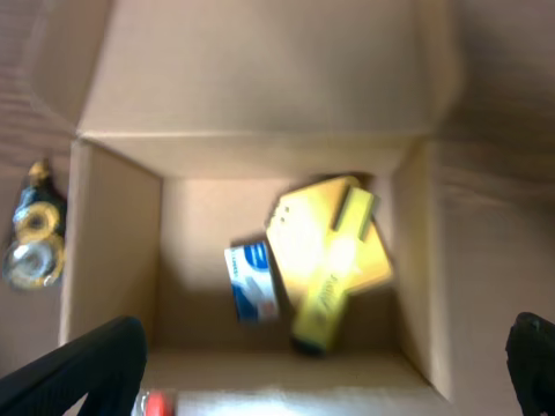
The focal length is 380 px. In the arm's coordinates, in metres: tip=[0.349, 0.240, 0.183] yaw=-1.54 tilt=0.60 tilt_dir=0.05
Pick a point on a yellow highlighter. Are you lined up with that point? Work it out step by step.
Yellow highlighter: at (322, 307)
Spot straight below the gripper: (326, 299)
Offset right in the image ≈ -0.002 m
Offset up in the image ≈ -0.005 m
Image right, in the arm's axes = (cos(yaw), sin(yaw)) = (cos(-1.54), sin(-1.54)) = (0.031, -1.000)
Image up, in the arm's axes = (-sin(yaw), cos(yaw)) = (1.000, 0.031)
Move = offset right × image right + offset up × image up = -0.002 × (0.031, -1.000) + (-0.005) × (1.000, 0.031) = (-0.005, 0.002) m
Target = tip + move = (0.349, 0.240) + (-0.005, 0.002) = (0.344, 0.242) m
Length of the move = √((-0.005)² + 0.002²) = 0.005 m
Lined up (within 0.02 m)? 0.005 < 0.02, so yes
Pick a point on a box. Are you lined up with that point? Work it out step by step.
Box: at (224, 98)
Spot straight below the gripper: (326, 299)
Offset right in the image ≈ -0.058 m
Offset up in the image ≈ 0.114 m
Image right, in the arm's axes = (cos(yaw), sin(yaw)) = (cos(-1.54), sin(-1.54)) = (0.031, -1.000)
Image up, in the arm's axes = (-sin(yaw), cos(yaw)) = (1.000, 0.031)
Move = offset right × image right + offset up × image up = -0.058 × (0.031, -1.000) + 0.114 × (1.000, 0.031) = (0.112, 0.062) m
Target = tip + move = (0.349, 0.240) + (0.112, 0.062) = (0.461, 0.302) m
Length of the move = √(0.112² + 0.062²) = 0.128 m
Lined up (within 0.02 m)? 0.128 ≥ 0.02, so no
